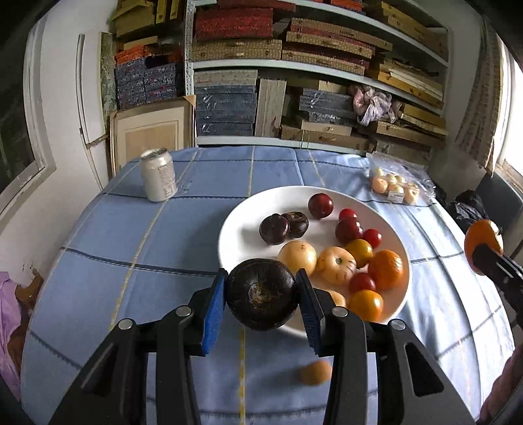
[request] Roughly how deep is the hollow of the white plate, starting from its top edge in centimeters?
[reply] 3.2 cm.
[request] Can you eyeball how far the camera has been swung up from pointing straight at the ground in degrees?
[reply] 51 deg.
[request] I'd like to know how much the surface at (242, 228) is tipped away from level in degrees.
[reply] 41 deg.
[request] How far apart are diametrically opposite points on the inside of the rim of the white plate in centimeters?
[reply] 24.6 cm.
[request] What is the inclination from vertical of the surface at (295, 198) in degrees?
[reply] 50 deg.
